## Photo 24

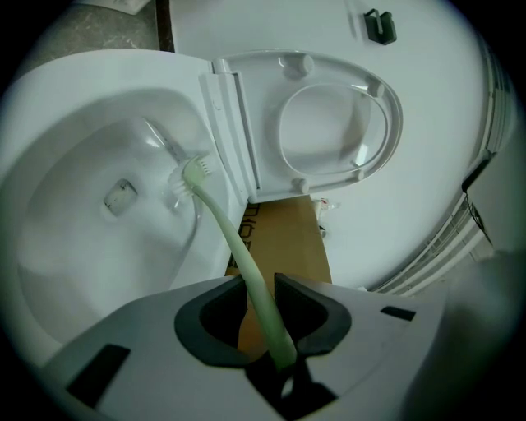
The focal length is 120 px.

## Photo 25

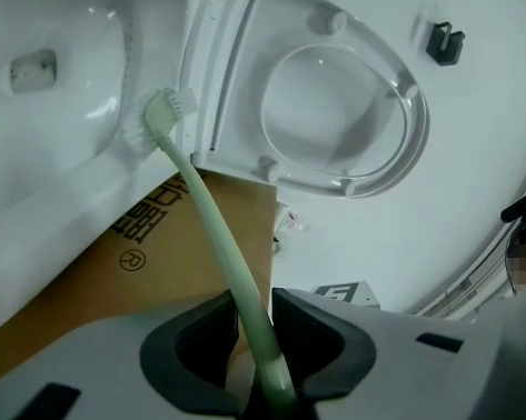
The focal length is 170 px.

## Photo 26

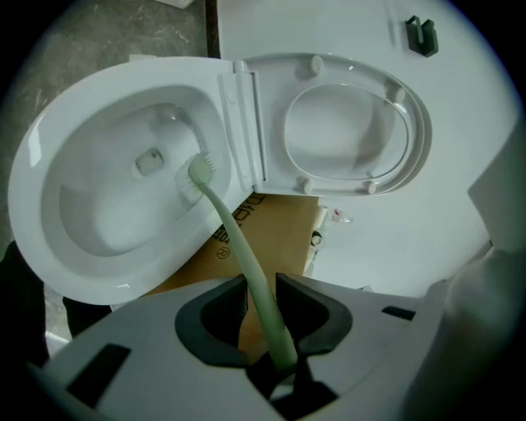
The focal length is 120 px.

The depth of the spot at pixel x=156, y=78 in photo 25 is 171mm.
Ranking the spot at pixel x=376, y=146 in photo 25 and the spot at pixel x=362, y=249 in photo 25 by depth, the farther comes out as the spot at pixel x=362, y=249 in photo 25.
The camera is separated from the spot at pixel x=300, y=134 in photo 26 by 304mm.
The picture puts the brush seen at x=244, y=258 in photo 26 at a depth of 102mm.
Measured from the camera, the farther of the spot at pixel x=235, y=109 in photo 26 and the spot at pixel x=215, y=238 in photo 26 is the spot at pixel x=215, y=238 in photo 26.
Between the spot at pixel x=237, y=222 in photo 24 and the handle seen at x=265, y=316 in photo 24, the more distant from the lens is the spot at pixel x=237, y=222 in photo 24.
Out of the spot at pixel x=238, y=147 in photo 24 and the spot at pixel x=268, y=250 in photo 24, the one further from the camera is the spot at pixel x=268, y=250 in photo 24.
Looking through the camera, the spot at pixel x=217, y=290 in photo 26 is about 69mm away.
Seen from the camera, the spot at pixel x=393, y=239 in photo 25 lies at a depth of 745mm.
